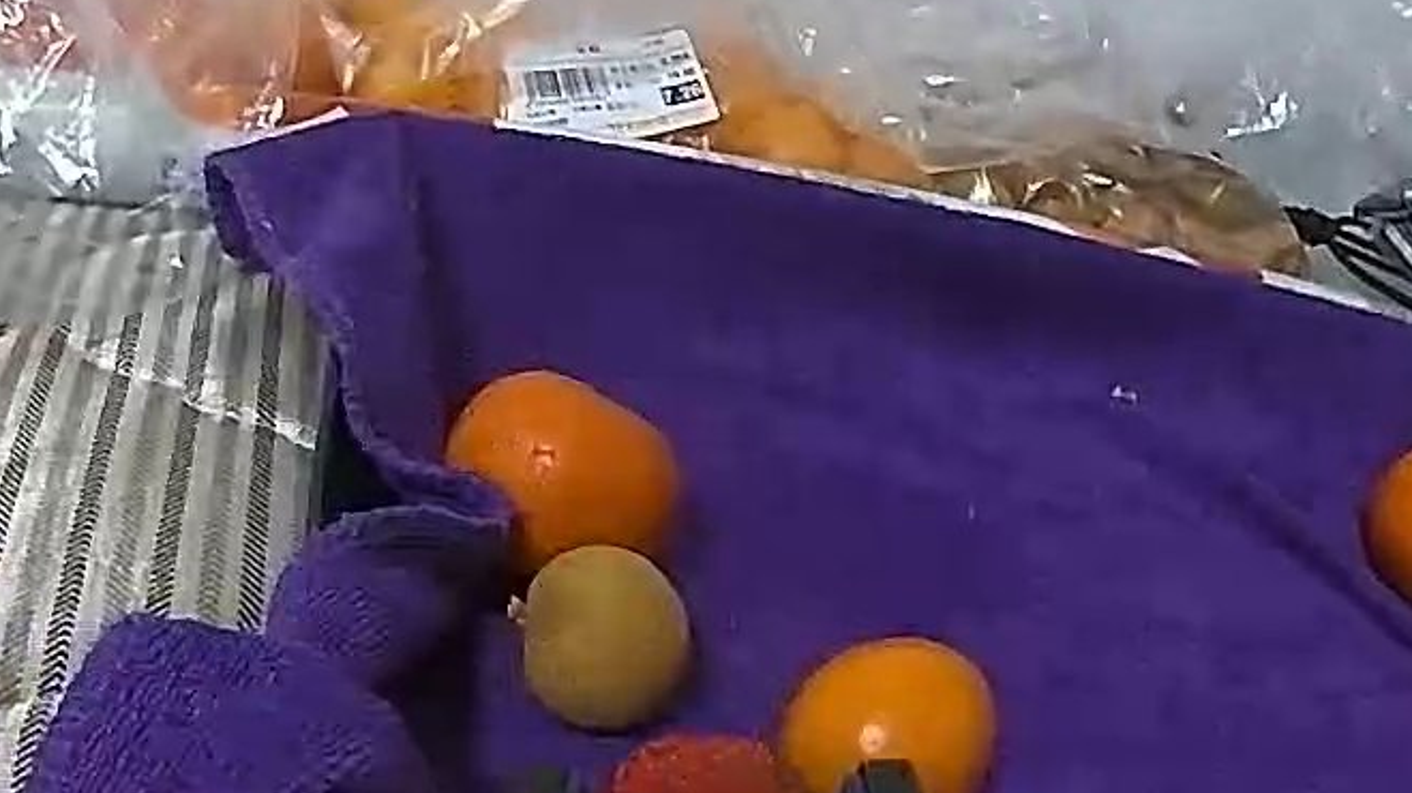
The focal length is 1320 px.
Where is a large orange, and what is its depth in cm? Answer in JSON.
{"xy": [581, 470], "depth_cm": 21.0}
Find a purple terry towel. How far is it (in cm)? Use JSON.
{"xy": [1106, 470], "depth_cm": 31.2}
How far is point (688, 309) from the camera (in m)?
0.31
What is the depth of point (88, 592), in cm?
20.3
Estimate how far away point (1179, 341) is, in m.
0.35
